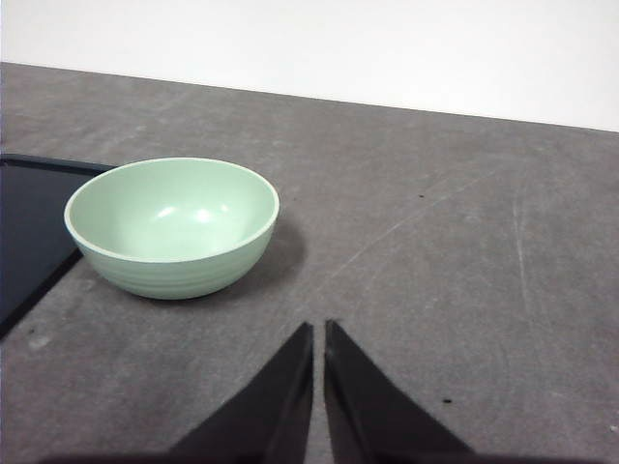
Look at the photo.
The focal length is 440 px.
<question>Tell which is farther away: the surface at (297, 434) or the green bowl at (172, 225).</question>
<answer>the green bowl at (172, 225)</answer>
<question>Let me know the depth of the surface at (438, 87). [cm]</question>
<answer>about 67.7 centimeters</answer>
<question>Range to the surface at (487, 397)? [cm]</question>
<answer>about 25.2 centimeters</answer>
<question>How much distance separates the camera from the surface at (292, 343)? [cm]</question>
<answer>about 10.9 centimeters</answer>
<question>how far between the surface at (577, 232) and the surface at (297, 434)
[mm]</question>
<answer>about 415 millimeters</answer>
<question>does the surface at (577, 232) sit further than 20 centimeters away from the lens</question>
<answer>yes</answer>
